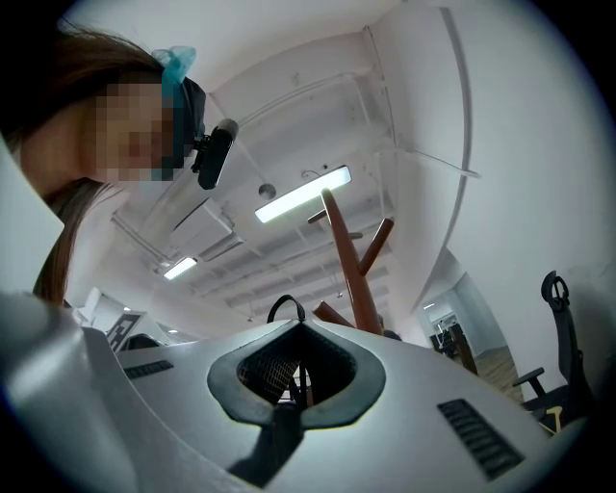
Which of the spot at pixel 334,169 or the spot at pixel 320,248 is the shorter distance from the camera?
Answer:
The spot at pixel 334,169
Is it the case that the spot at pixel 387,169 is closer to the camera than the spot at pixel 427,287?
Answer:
Yep
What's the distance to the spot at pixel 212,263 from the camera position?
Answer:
About 3.06 meters
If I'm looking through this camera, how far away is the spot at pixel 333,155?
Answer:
About 1.84 meters
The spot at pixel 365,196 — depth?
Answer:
About 2.45 meters
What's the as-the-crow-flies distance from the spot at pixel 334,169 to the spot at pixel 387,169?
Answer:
About 1.07 meters
